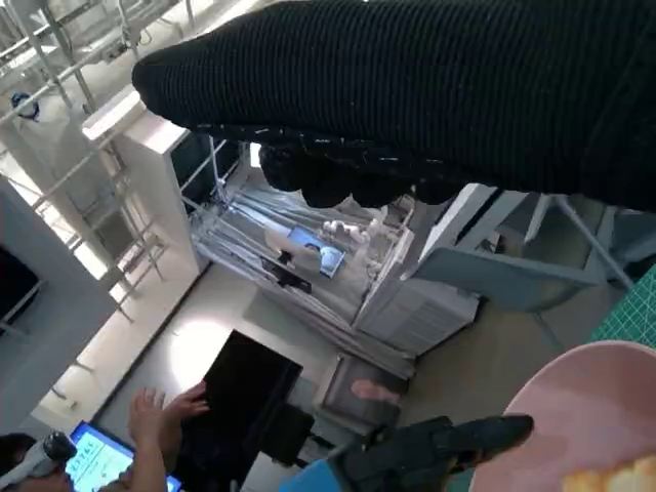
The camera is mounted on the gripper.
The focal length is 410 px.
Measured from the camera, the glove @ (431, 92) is 8 centimetres away.
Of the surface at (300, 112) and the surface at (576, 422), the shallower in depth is the surface at (300, 112).
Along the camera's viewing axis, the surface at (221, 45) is 9 centimetres out.
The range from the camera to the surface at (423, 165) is 8 centimetres.
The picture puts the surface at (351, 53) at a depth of 8 centimetres.
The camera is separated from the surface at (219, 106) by 9 centimetres.
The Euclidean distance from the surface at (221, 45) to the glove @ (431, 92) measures 5 centimetres.
